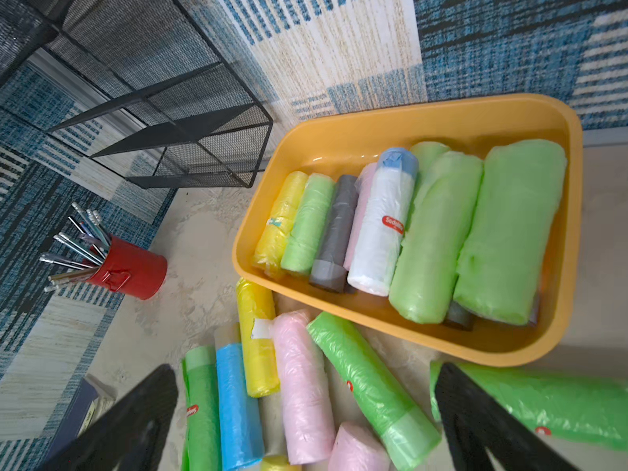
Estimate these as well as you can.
After a 320 mm push forward along its pointing axis, is the end effector still shy of the white roll seen at (x=379, y=243)? True or false?
Answer:
False.
Need the left-right offset of the light green roll seen at (x=510, y=230) wrt the fingertips. In millimetres, please. Just the number. Use signs: + is left.
Answer:
-155
Is the white roll seen at (x=379, y=243) rightward of where the gripper currently is? True or false?
Answer:
True.
